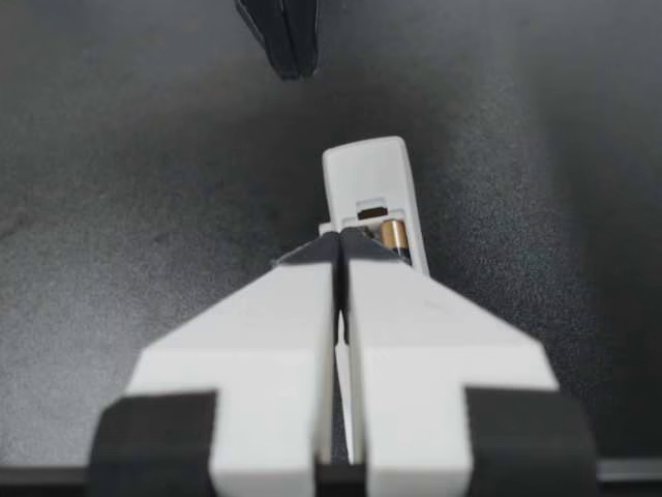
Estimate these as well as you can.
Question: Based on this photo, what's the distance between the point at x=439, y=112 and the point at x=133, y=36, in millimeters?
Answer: 219 millimeters

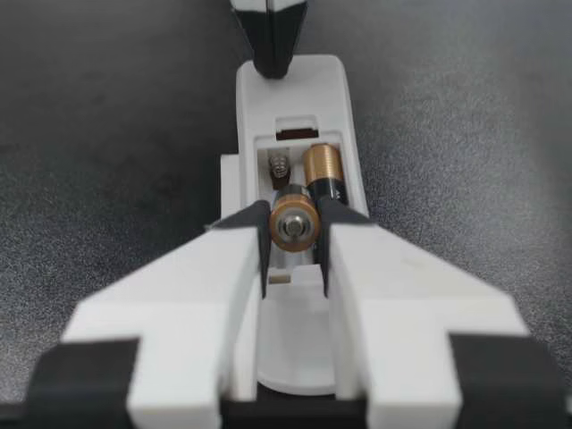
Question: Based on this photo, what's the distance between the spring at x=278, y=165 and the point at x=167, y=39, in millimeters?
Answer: 112 millimeters

